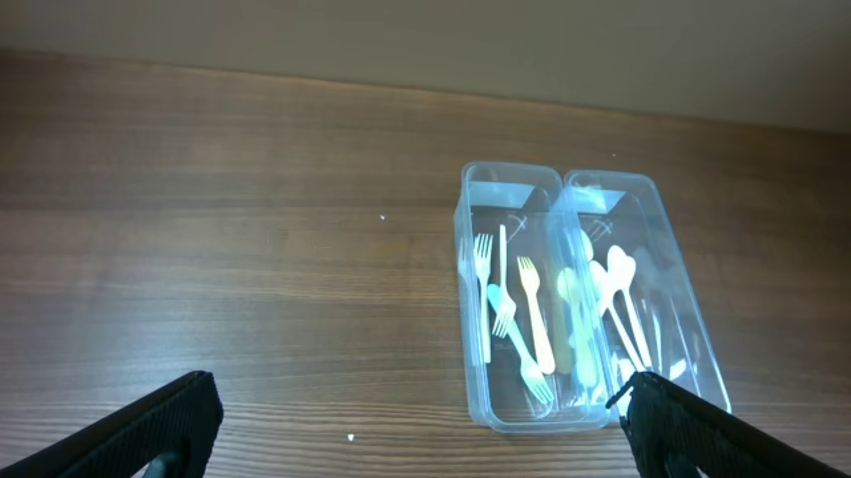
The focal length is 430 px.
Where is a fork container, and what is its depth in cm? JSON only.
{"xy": [604, 203], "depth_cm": 63.0}
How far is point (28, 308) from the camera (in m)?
0.477
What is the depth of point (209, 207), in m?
0.567
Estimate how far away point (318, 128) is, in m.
0.655
